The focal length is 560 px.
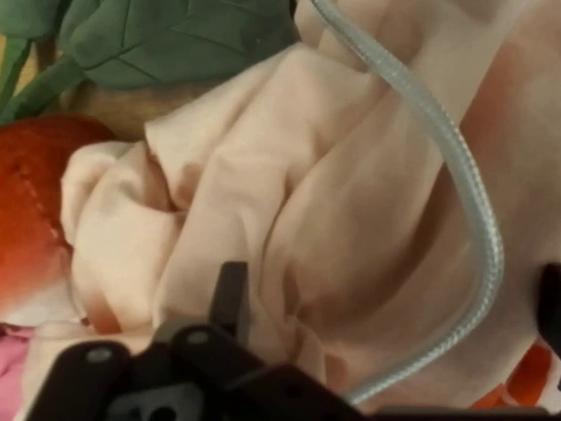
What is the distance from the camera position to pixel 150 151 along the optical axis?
0.180 metres

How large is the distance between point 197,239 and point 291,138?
0.043m

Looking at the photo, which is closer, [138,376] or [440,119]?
[138,376]

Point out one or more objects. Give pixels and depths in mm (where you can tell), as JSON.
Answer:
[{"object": "peach shirt", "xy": [234, 188], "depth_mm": 168}, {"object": "white rope", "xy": [477, 210]}]

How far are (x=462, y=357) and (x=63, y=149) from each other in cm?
14.0

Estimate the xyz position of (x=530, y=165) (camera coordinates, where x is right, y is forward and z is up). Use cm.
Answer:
(7.5, 16.7, 1.3)

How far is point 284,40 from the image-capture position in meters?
0.199

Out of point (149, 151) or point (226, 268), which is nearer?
point (226, 268)

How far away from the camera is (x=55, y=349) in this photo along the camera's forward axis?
158mm

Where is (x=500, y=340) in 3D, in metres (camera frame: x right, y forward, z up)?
(0.064, 0.161, -0.038)

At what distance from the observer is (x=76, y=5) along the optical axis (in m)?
0.209

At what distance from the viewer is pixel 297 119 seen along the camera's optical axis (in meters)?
0.173

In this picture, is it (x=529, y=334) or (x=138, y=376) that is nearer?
(x=138, y=376)

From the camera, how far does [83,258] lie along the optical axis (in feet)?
0.551

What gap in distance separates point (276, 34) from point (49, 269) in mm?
111

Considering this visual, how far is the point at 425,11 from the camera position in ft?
0.566

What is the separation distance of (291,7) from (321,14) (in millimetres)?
17

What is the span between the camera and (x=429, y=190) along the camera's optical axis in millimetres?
173
